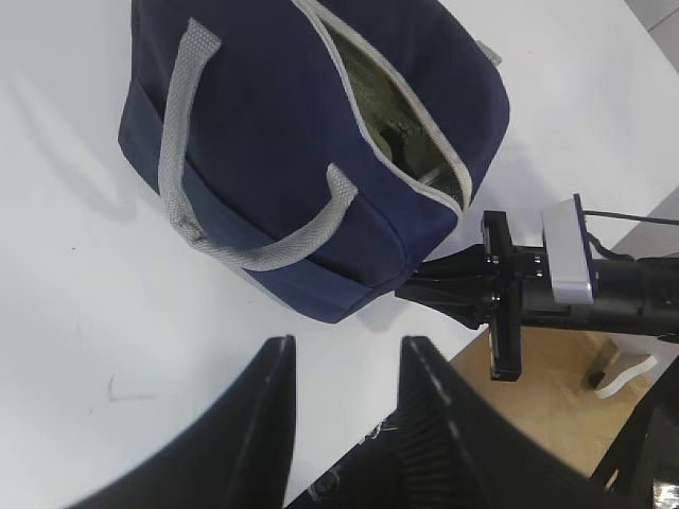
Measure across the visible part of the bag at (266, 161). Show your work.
Actual size ≈ 28.1 cm
Edges: (129, 161), (491, 161)
Size in the image = 491 − 129 = 362 px
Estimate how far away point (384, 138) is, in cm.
45.3
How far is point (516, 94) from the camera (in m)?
0.616
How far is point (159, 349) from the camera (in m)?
0.410
